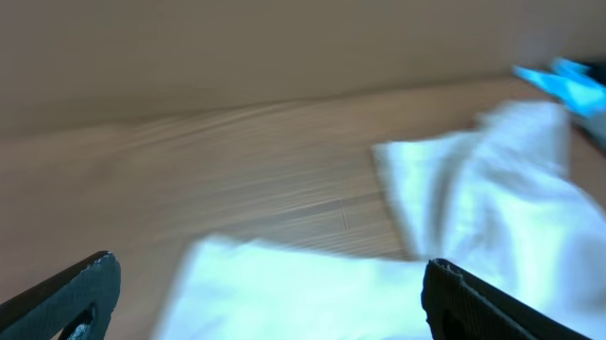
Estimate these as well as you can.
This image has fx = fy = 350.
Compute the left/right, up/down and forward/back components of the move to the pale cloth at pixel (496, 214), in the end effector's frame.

10.7 in to the right; 7.2 in down; 10.7 in forward

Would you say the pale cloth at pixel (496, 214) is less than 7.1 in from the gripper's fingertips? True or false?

False

